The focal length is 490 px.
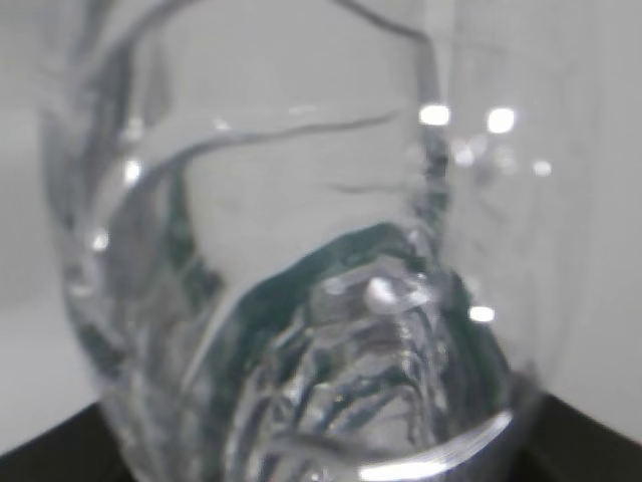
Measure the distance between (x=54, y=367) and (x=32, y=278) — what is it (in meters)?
0.045

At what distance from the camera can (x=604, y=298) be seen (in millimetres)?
351

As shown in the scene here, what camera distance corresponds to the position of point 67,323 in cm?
22.7

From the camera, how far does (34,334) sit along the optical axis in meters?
0.216

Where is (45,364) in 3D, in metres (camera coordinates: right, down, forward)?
(-0.125, 0.063, 0.223)

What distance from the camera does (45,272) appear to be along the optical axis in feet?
0.710

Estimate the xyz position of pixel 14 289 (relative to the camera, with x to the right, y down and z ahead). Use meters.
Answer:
(-0.129, 0.028, 0.207)

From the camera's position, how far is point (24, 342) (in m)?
0.213

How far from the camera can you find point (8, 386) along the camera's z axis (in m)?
0.211

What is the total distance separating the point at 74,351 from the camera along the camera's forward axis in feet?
0.766

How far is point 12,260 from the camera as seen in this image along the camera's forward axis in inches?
8.05

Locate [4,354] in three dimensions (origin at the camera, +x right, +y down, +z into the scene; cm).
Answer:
(-13.4, 5.5, 20.8)

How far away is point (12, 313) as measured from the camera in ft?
0.680
